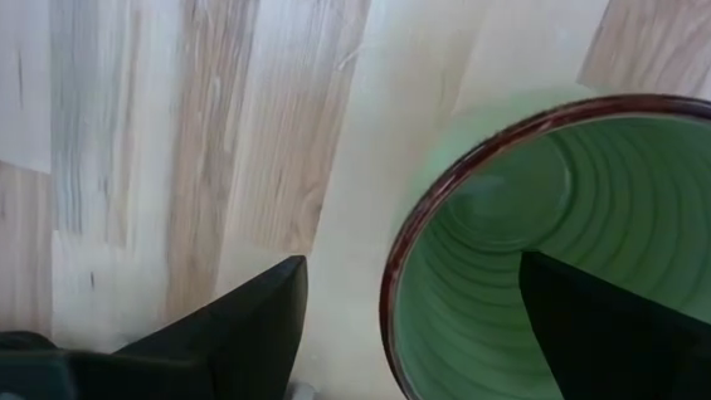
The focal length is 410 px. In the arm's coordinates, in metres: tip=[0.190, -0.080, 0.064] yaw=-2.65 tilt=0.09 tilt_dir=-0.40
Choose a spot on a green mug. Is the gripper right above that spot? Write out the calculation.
Green mug: pixel (553, 189)
Where the gripper would land: (406, 196)
Offset right in the picture ≈ 0.060 m
Offset up in the picture ≈ 0.006 m
Picture right, in the arm's axes = (cos(yaw), sin(yaw)) = (cos(-2.65), sin(-2.65)) = (-0.882, -0.472)
Picture up, in the arm's axes = (-sin(yaw), cos(yaw)) = (0.472, -0.882)
Move = offset right × picture right + offset up × picture up = 0.060 × (-0.882, -0.472) + 0.006 × (0.472, -0.882) = (-0.050, -0.034) m
Target = tip + move = (0.190, -0.080) + (-0.050, -0.034) = (0.140, -0.114) m
Length of the move = √((-0.050)² + (-0.034)²) = 0.060 m
Lined up (within 0.02 m)? 0.060 ≥ 0.02, so no
